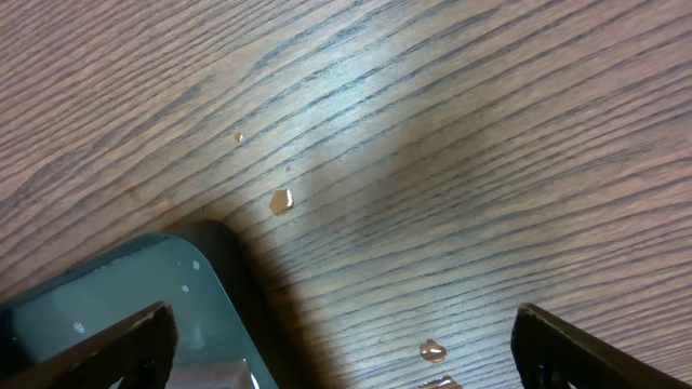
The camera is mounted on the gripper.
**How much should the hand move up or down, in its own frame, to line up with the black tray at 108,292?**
7.3 cm down

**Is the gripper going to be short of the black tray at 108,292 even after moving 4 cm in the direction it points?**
yes

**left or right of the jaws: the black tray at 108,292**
left

